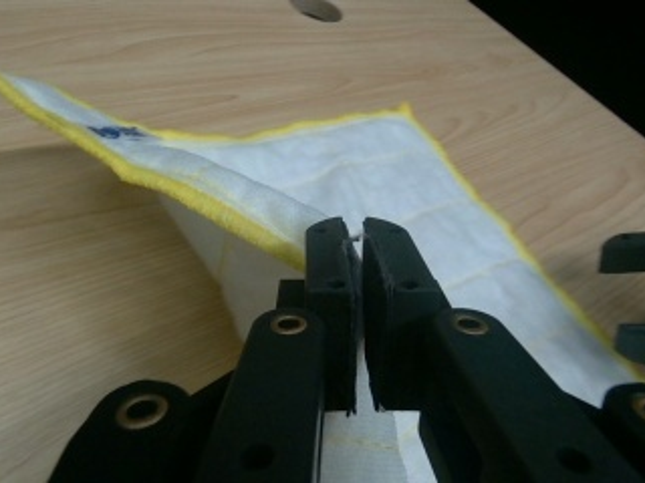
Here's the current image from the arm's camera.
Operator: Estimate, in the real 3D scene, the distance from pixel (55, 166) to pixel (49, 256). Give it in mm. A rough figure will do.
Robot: 52 mm
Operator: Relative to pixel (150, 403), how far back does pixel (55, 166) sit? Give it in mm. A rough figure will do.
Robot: 141 mm
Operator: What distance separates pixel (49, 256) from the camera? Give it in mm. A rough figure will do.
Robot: 173 mm
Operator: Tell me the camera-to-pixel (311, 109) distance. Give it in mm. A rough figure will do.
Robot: 292 mm
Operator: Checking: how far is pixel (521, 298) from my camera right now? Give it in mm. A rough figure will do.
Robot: 242 mm
